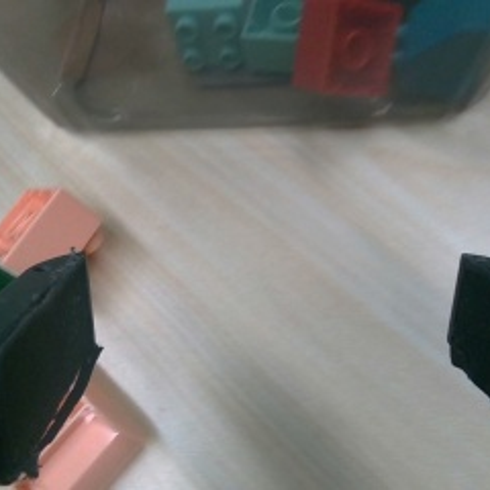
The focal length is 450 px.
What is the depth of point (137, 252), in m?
0.178
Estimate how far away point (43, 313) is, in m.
0.073
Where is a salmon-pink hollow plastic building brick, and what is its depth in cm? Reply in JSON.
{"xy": [50, 225], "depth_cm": 15.0}
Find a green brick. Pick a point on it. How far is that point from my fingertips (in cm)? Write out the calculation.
Where the fingertips would meet: pixel (267, 270), depth ~ 11.2 cm
Green brick: pixel (270, 35), depth ~ 14.6 cm
Forward = object depth - fingertip depth = 14.6 - 11.2 = 3.4 cm
Right of the fingertips ~ 0.4 cm
Down from the fingertips ~ -7.5 cm
Total distance = sqrt(forward**2 + right**2 + down**2) = sqrt(3.4**2 + 0.4**2 + (-7.5)**2) = 8.2 cm
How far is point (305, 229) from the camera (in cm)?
17.2
